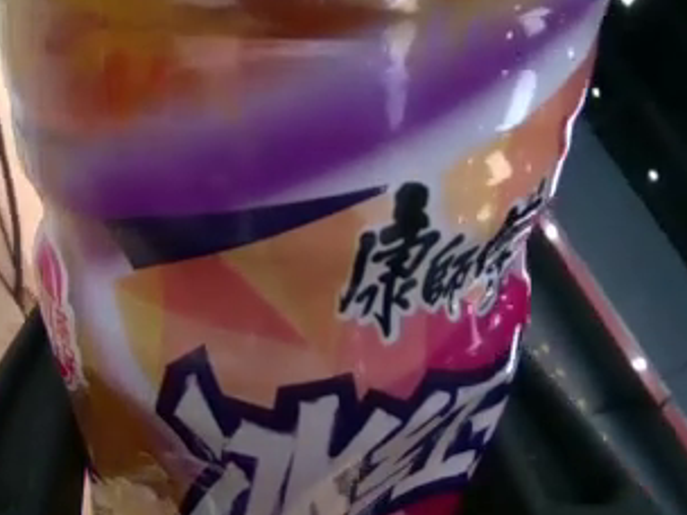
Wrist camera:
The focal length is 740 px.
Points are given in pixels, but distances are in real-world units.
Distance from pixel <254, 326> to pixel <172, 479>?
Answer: About 2.4 centimeters
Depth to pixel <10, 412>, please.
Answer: About 8.4 centimeters
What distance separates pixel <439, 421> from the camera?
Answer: About 8.2 centimeters
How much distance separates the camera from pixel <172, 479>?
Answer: About 7.9 centimeters
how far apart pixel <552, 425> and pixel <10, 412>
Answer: About 6.6 centimeters
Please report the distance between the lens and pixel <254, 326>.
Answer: About 6.9 centimeters
